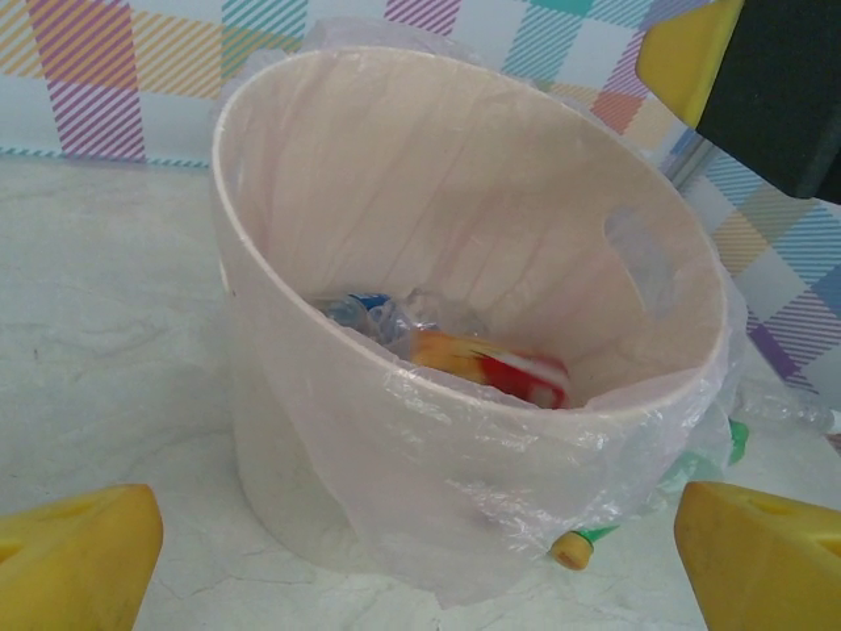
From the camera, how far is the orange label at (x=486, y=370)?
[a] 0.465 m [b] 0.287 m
b

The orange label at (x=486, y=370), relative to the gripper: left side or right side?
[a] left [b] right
b

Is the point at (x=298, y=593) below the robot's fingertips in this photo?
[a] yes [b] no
a

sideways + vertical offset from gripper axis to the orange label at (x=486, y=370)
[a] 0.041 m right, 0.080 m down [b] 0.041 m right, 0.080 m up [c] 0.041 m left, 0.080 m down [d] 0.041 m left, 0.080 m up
a

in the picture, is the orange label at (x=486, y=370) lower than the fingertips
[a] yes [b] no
b

